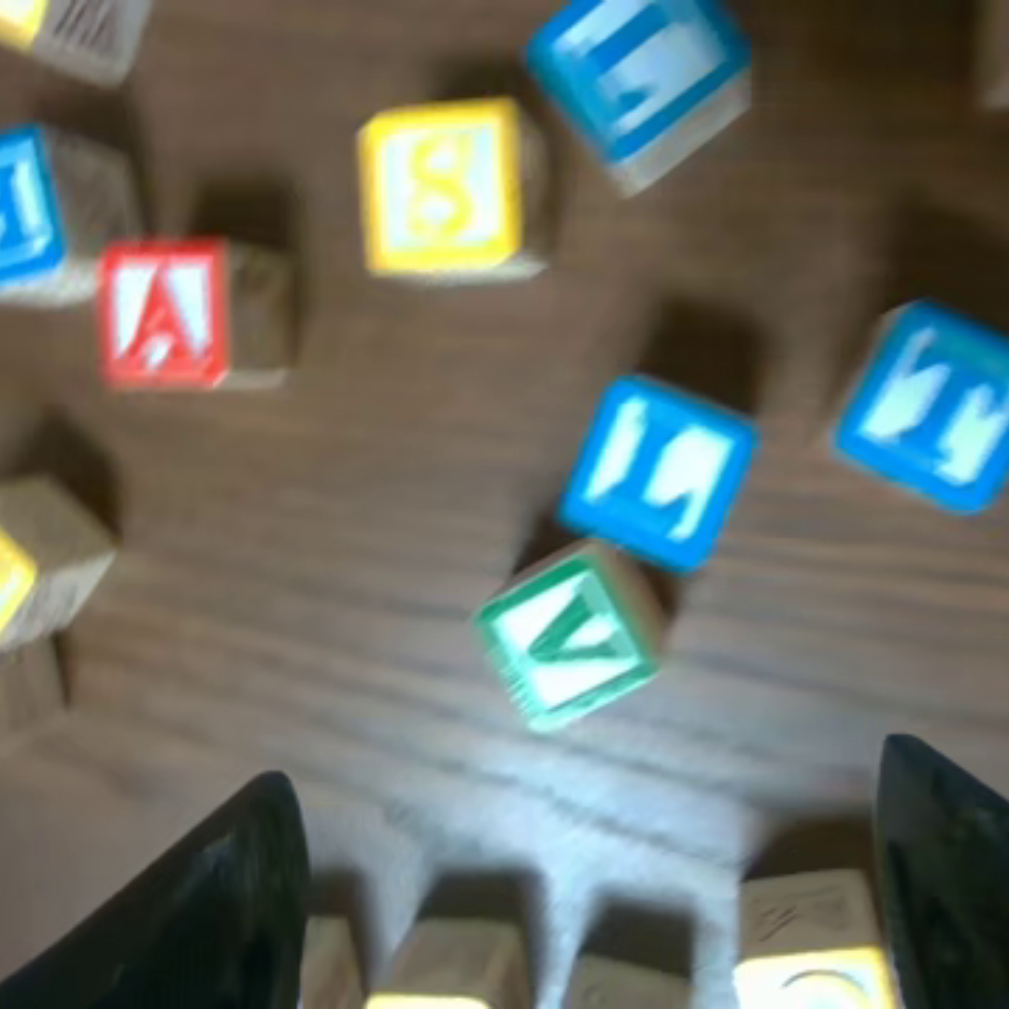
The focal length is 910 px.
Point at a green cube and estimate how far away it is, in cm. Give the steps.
Location: (575, 620)
Opposite edges: (541, 565), (610, 703)
Apparent span = sqrt((610 - 541)^2 + (703 - 565)^2) = 154 px
Real span ≈ 3.2 cm
Depth = focal length * real span / apparent span = 910 * 3.2 / 154 = 18.9 cm
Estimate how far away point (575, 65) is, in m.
0.169
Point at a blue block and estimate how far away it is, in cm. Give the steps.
Location: (668, 449)
Opposite edges: (627, 548), (691, 395)
Apparent span = sqrt((691 - 627)^2 + (548 - 395)^2) = 166 px
Real span ≈ 3.2 cm
Depth = focal length * real span / apparent span = 910 * 3.2 / 166 = 17.5 cm
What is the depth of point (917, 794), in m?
0.085
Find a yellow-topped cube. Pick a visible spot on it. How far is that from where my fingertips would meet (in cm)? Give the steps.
Where the fingertips would meet: pixel (560, 834), depth ≈ 9.5 cm
Yellow-topped cube: pixel (449, 152), depth ≈ 17.6 cm
Forward = object depth - fingertip depth = 17.6 - 9.5 = 8.1 cm
Right of the fingertips ≈ -2.2 cm
Down from the fingertips ≈ -10.2 cm
Distance = sqrt(forward^2 + right^2 + down^2) = sqrt(8.1^2 + (-2.2)^2 + (-10.2)^2) = 13.2 cm
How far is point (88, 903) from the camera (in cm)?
25.6
